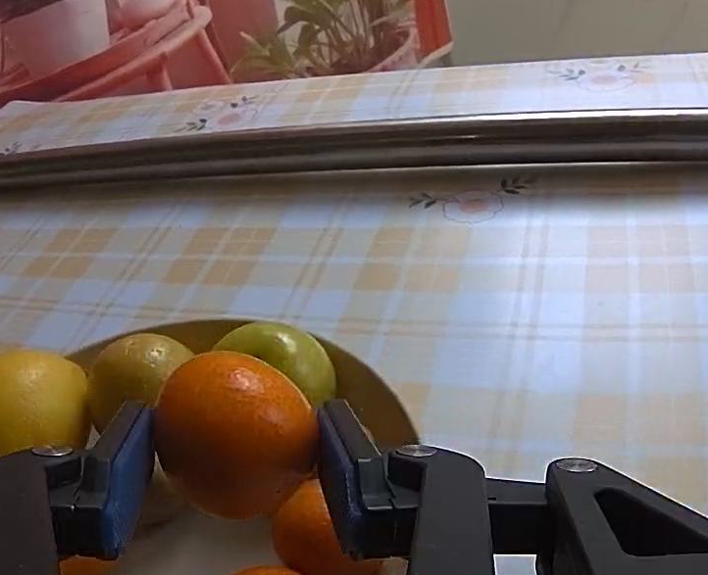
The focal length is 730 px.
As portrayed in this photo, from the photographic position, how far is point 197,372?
0.131m

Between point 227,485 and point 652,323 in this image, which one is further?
point 652,323

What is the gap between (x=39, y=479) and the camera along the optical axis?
0.085 m

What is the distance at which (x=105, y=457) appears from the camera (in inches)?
3.94

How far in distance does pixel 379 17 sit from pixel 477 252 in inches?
36.44

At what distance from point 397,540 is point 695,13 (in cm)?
149.1

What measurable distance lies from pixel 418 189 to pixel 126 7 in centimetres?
62.9

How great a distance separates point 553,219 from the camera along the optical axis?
0.347 metres

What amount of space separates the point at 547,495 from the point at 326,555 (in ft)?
0.405

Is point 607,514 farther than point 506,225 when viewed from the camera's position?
No

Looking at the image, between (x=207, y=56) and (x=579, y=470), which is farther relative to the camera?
(x=207, y=56)

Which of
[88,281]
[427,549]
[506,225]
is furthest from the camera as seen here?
[88,281]

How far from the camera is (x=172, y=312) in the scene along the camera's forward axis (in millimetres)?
351

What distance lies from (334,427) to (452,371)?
0.167 metres

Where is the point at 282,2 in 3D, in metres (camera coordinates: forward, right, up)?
(1.026, -0.097, 0.422)

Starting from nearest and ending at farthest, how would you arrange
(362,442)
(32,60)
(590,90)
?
(362,442) < (590,90) < (32,60)

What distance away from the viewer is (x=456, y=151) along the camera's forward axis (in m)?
0.386

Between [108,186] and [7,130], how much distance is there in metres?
0.237

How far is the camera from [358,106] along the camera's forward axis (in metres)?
0.496

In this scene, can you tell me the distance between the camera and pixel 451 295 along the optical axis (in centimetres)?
32.1

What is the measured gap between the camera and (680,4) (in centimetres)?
128.2

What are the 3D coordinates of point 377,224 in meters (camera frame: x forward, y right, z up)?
(0.375, 0.012, 0.032)

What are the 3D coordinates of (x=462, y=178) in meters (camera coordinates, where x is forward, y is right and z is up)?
(0.394, 0.060, 0.058)
